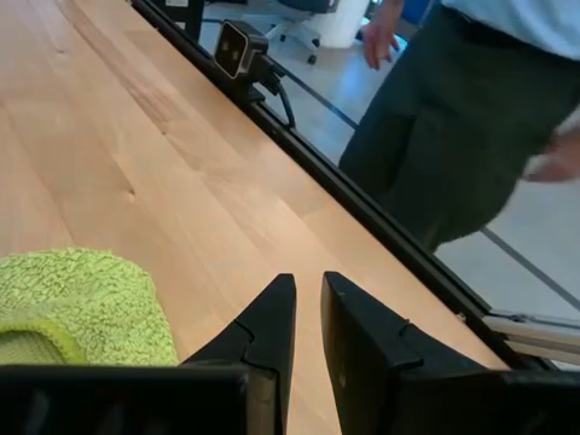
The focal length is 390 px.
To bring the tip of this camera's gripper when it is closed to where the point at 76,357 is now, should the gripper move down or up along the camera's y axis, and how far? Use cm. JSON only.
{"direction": "down", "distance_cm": 2.9}

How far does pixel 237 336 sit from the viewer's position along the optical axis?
67mm

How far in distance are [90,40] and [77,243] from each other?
10.49 inches

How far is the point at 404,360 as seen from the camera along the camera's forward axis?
0.199 feet

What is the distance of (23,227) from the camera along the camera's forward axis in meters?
0.20

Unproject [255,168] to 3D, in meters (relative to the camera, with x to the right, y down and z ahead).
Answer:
(-0.027, -0.038, 0.305)

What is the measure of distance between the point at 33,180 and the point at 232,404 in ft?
0.81

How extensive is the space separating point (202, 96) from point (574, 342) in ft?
1.12

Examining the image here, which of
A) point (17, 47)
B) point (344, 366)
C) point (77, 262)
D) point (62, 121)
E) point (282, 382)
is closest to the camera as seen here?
point (282, 382)

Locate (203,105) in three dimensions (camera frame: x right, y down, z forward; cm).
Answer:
(-7.8, -10.1, 35.0)

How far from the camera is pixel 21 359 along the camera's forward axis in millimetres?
130

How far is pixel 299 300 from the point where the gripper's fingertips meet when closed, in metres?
0.12

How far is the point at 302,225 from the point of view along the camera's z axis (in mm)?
274

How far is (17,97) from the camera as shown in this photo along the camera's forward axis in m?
0.28

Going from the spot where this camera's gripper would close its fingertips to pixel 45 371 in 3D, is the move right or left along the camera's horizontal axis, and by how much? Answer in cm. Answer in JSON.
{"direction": "left", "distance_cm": 2.7}

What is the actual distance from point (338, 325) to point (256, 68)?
34.0cm

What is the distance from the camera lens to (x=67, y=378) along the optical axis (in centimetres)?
3.3

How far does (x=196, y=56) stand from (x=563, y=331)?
1.313ft

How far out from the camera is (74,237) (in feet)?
0.68

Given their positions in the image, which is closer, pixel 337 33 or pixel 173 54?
pixel 173 54

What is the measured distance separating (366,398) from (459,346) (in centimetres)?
19.6

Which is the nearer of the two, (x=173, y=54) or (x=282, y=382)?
(x=282, y=382)

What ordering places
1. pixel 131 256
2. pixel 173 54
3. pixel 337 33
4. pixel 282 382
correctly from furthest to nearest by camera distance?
1. pixel 337 33
2. pixel 173 54
3. pixel 131 256
4. pixel 282 382

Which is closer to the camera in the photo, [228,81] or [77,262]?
[77,262]

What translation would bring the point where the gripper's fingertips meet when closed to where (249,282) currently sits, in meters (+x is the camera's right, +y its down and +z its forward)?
(-0.028, 0.017, 0.113)

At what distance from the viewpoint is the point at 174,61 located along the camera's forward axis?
1.302ft

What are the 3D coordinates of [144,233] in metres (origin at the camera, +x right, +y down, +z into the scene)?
(-0.085, 0.009, 0.224)
